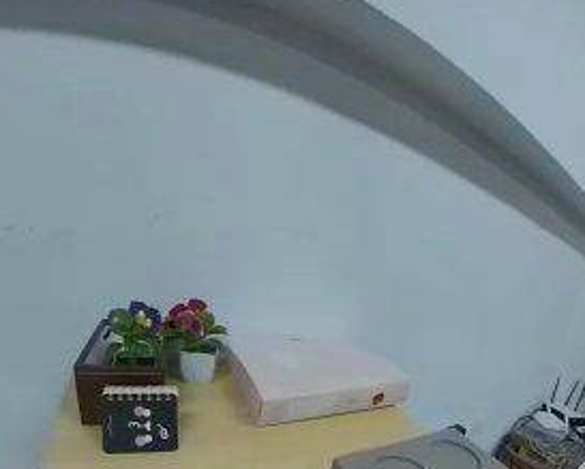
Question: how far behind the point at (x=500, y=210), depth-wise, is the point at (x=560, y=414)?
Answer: Just about 201 mm.

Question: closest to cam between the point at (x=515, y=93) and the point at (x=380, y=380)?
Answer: The point at (x=380, y=380), I think.

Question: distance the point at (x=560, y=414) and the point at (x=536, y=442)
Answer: Estimated: 299 mm.

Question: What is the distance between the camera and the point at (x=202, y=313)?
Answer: The depth is 572 mm.

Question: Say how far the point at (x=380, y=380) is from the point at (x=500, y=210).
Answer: It comes to 811 mm.

